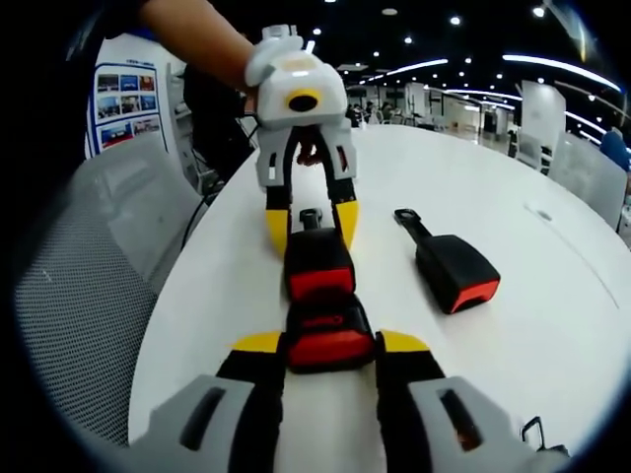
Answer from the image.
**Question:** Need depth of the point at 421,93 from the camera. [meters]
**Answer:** Roughly 4.366 meters.

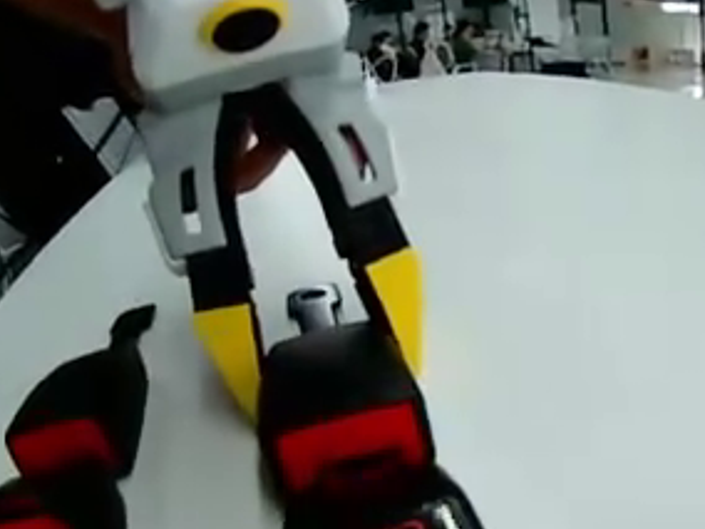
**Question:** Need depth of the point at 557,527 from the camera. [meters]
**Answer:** Roughly 0.125 meters.

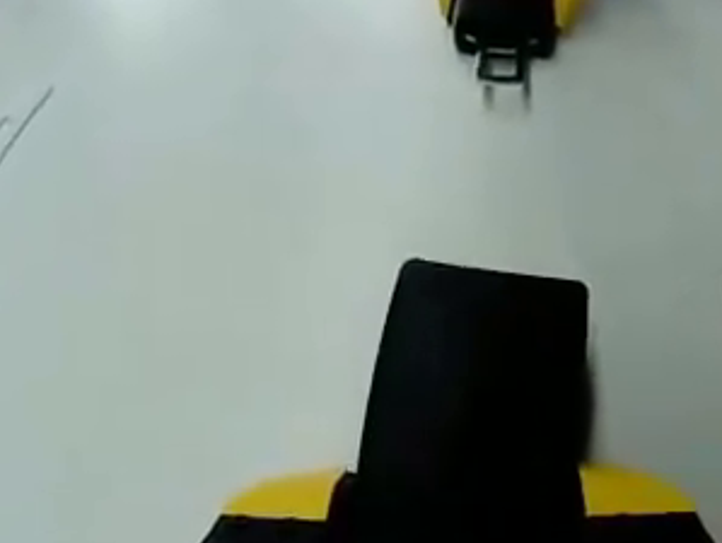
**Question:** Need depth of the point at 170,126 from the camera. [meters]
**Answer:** Roughly 0.244 meters.

